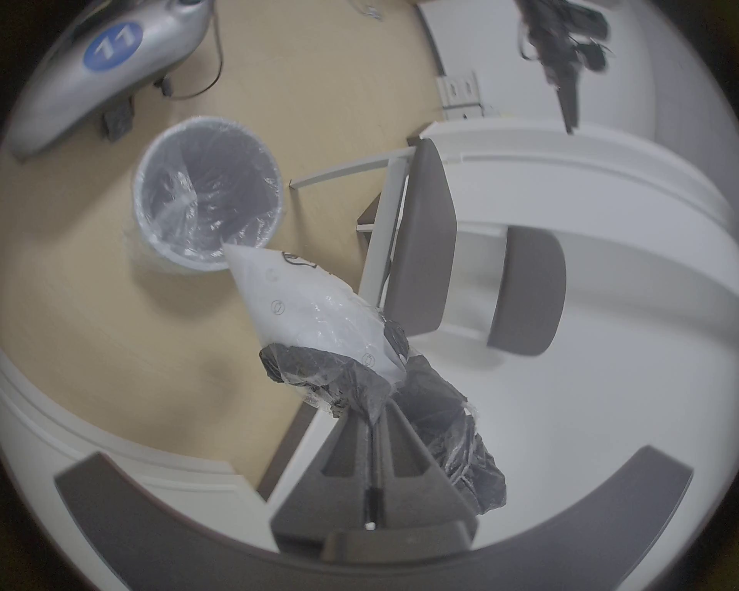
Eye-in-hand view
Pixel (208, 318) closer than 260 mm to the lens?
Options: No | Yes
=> No
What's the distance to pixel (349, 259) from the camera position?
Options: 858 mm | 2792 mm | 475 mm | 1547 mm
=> 858 mm
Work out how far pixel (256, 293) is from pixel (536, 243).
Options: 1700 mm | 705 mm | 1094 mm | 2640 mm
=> 705 mm
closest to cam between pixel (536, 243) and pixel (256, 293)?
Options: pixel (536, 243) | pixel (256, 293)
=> pixel (256, 293)
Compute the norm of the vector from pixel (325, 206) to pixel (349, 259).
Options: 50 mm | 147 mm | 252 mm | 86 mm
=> 252 mm
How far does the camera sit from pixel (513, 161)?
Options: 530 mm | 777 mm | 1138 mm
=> 777 mm
